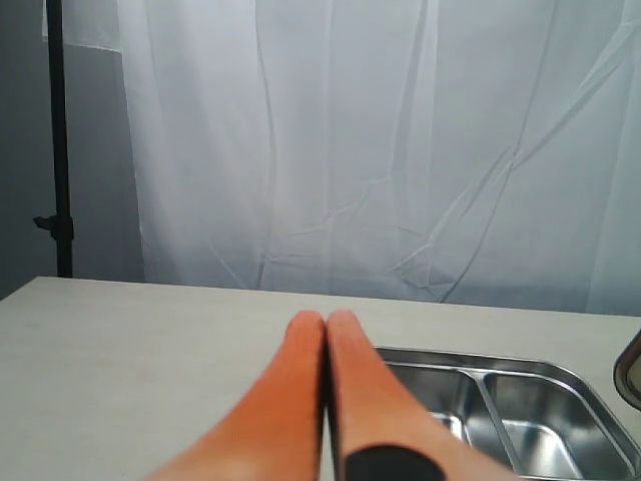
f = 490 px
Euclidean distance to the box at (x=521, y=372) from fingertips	394 millimeters.
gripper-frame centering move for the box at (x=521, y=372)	182 millimeters right, 217 millimeters down.
